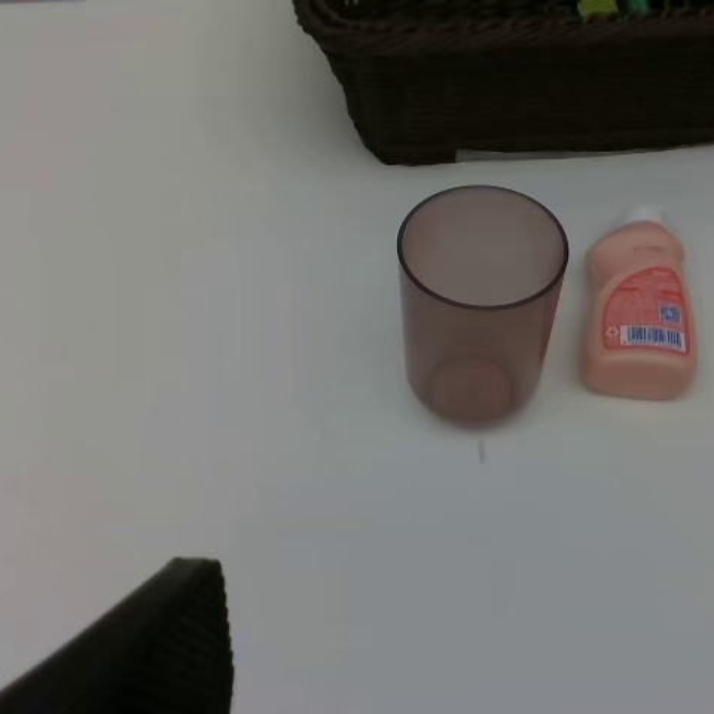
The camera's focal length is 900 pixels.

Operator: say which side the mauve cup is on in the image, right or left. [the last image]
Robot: right
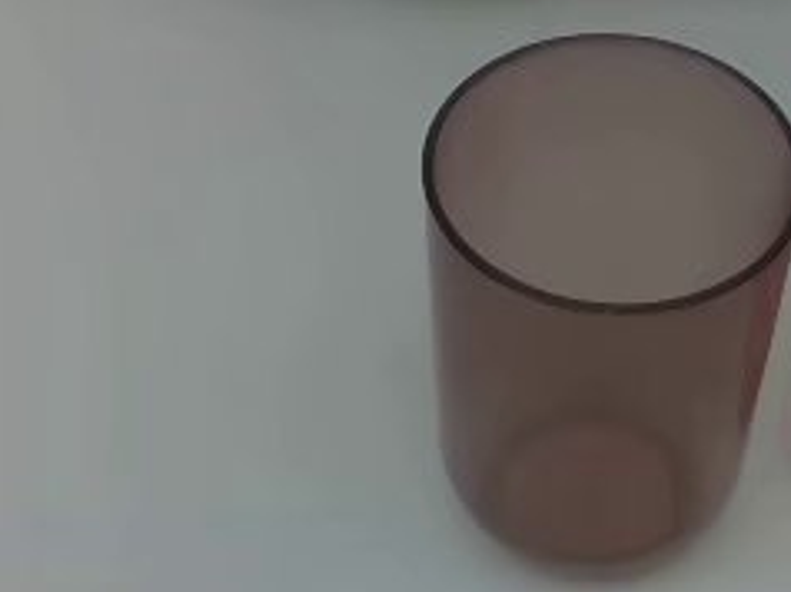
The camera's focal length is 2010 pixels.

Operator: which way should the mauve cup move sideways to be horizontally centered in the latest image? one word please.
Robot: left
